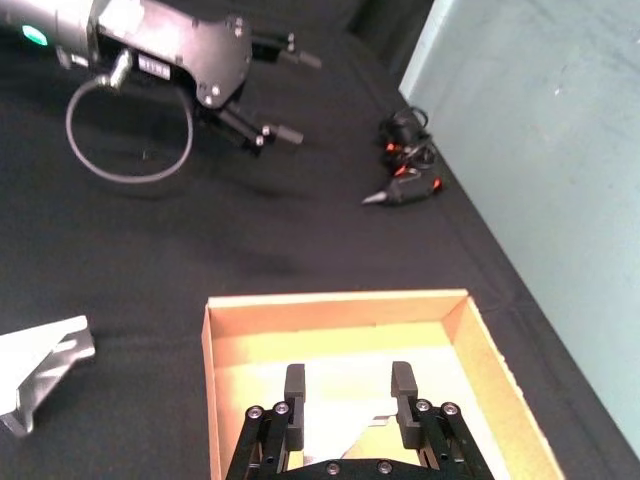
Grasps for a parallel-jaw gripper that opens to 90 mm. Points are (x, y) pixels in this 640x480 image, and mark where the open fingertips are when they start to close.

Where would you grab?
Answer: [[377, 154], [446, 182]]

